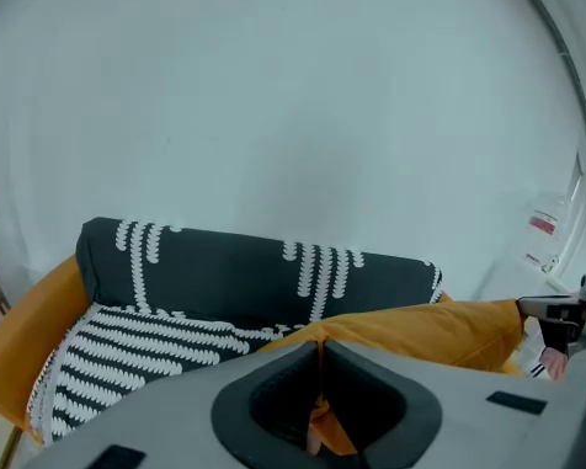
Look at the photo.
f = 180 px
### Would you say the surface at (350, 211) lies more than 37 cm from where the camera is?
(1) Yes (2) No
(1) Yes

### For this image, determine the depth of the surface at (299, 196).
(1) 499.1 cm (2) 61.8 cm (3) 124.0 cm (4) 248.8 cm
(2) 61.8 cm

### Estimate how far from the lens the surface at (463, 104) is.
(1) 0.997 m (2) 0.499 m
(2) 0.499 m

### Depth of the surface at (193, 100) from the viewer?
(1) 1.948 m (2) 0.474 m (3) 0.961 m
(2) 0.474 m

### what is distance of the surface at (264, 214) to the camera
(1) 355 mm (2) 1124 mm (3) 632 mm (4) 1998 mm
(3) 632 mm

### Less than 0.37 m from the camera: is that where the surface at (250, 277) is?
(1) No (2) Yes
(1) No

